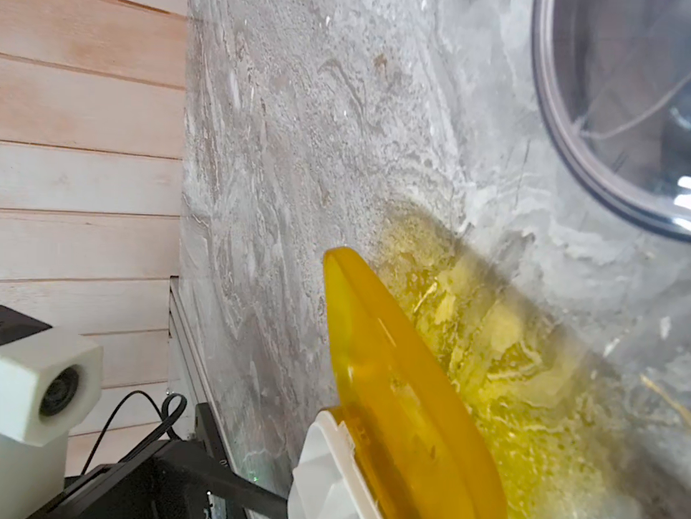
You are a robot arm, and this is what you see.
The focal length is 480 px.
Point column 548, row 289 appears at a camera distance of 11 cm.
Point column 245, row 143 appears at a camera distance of 32 cm.
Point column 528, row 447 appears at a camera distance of 11 cm.
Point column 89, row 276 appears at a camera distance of 57 cm.
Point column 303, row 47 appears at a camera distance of 23 cm.
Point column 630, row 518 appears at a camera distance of 9 cm.
